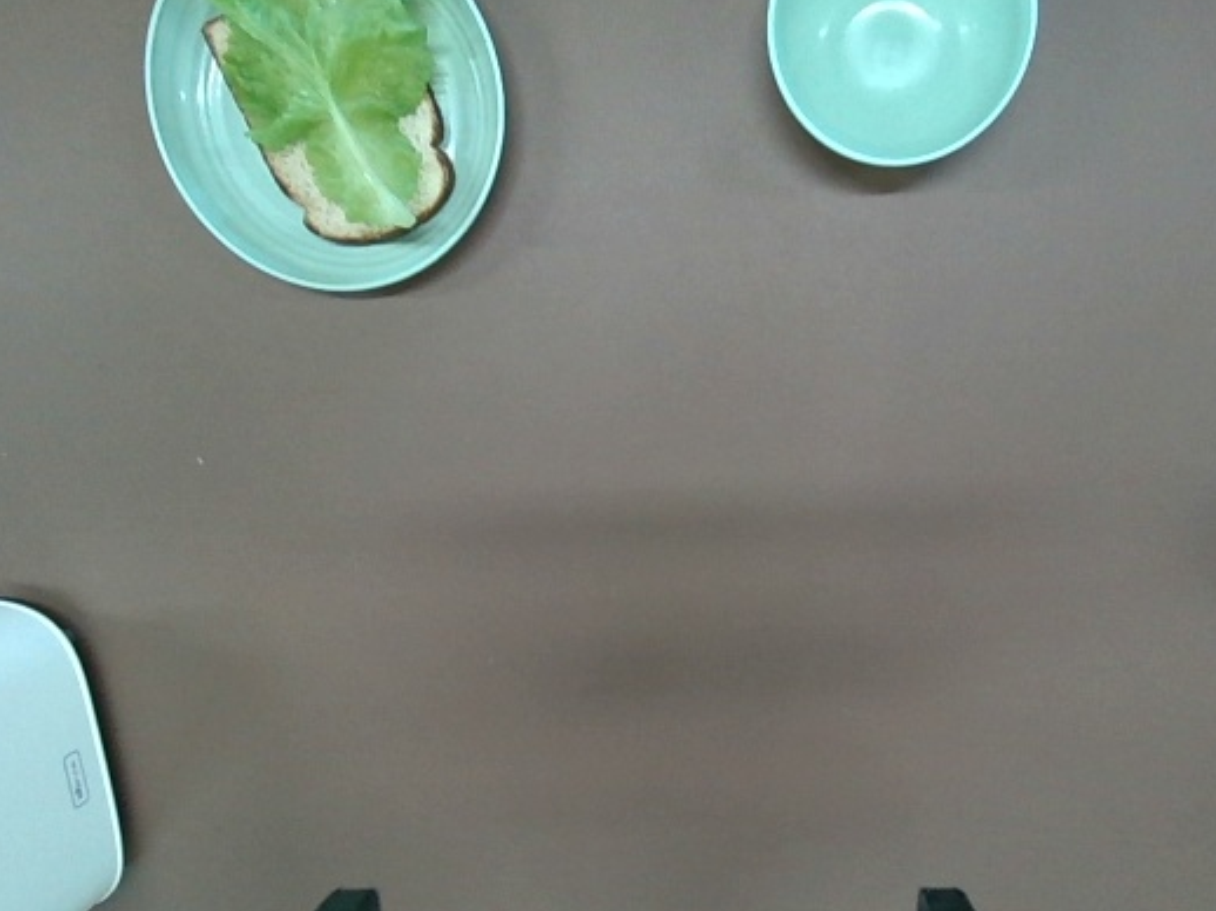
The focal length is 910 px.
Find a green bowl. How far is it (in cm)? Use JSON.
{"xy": [897, 78], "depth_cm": 49.9}
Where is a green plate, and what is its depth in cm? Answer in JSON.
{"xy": [219, 172], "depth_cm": 52.1}
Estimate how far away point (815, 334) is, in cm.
54.7
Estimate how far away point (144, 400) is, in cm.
57.1
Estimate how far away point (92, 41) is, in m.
0.517
